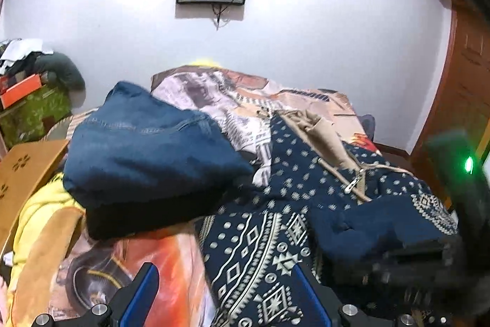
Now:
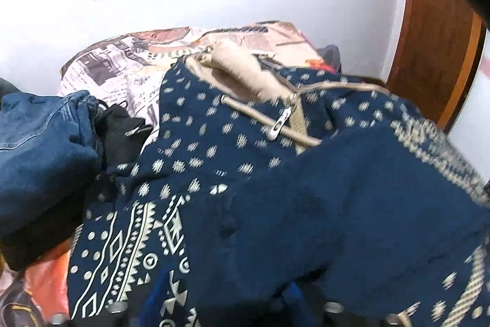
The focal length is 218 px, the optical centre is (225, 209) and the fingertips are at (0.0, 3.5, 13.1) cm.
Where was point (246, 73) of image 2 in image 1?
[336, 147]
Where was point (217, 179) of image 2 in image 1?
[318, 209]
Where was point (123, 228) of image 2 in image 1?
[257, 224]
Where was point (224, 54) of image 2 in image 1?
[324, 130]
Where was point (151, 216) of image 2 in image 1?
[279, 222]
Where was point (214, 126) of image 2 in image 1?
[313, 176]
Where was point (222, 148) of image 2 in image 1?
[318, 192]
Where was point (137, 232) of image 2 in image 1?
[269, 229]
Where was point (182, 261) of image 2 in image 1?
[302, 249]
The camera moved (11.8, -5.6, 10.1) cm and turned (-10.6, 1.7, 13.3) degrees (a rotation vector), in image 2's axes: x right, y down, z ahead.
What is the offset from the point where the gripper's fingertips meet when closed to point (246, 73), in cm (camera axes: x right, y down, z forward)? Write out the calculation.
In image 1: (336, 147)
Lens distortion: too large to triangulate
Depth ≈ 19.6 cm
Right of the camera ≈ 2.2 cm
Down from the camera ≈ -14.4 cm
From the fingertips = (right, down, depth) - fingertips = (2.2, -14.4, 19.6) - (0.0, 3.5, 13.1) = (2.2, -17.9, 6.5) cm
Would the fingertips close on that exact spot? no
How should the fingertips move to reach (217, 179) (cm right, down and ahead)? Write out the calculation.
In image 1: (318, 209)
Lens distortion: too large to triangulate
Depth ≈ 18.0 cm
Right of the camera = (x - centre x) · depth / focal length = (217 - 225) · 18.0 / 218 = -0.7 cm
Down from the camera = (y - centre y) · depth / focal length = (179 - 209) · 18.0 / 218 = -2.5 cm
From the fingertips = (right, down, depth) - fingertips = (-0.7, -2.5, 18.0) - (0.0, 3.5, 13.1) = (-0.7, -6.0, 4.9) cm
Would the fingertips close on that exact spot? no
